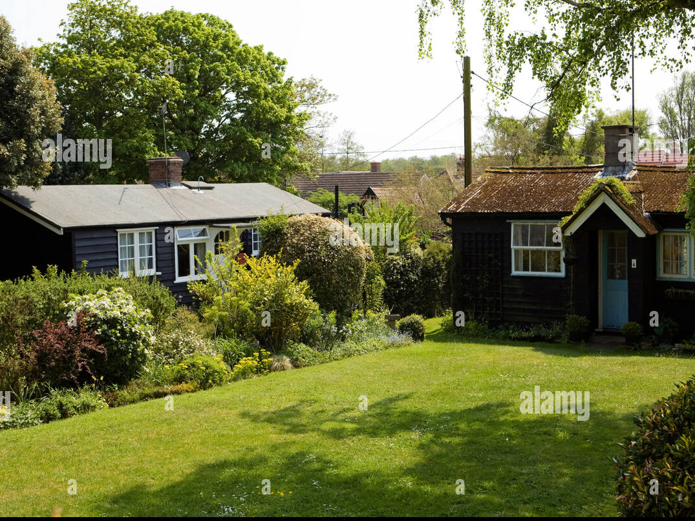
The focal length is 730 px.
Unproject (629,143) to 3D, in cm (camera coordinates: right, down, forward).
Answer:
(810, -335, 2083)

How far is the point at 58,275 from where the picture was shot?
2050cm

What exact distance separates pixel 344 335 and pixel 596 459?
422 inches

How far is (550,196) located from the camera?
69.2 feet

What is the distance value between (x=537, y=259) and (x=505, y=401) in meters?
9.23

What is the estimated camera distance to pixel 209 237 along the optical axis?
24900mm

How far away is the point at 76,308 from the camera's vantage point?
45.4ft

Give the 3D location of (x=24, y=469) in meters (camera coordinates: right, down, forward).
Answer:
(-4.15, 2.68, 9.45)

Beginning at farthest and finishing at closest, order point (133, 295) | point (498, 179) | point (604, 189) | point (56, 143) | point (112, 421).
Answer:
point (56, 143) → point (498, 179) → point (604, 189) → point (133, 295) → point (112, 421)

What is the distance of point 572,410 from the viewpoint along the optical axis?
1196cm

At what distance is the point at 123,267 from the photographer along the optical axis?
22.0m

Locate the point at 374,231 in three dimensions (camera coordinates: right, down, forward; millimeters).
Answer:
(917, -1013, 25181)

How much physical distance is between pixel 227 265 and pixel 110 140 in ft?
56.5

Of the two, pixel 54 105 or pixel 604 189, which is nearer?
pixel 604 189

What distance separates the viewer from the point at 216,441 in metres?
10.6

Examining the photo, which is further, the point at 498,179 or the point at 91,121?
the point at 91,121

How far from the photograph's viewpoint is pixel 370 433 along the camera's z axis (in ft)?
35.6

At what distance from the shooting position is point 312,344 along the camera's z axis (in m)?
18.5

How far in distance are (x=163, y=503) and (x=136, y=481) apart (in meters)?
0.96

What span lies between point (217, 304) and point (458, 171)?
36.3m

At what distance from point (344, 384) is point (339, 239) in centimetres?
616

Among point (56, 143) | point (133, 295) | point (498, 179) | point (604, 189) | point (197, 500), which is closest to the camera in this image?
point (197, 500)
